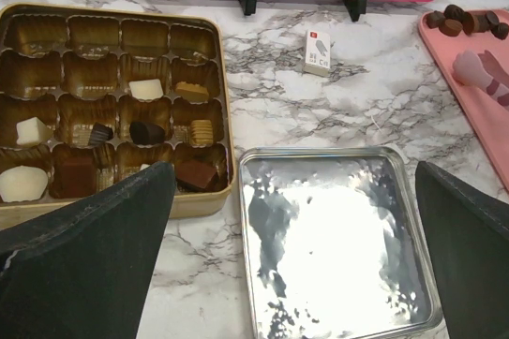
Prompt: If the camera pans right, will the gold tin at pixel x=70, y=53 drift toward the middle of the frame?
Response: no

Prompt: For a person standing where the camera is and facing the same way, which hand, left or right, is farther from the gold tin at pixel x=70, y=53?
Response: right

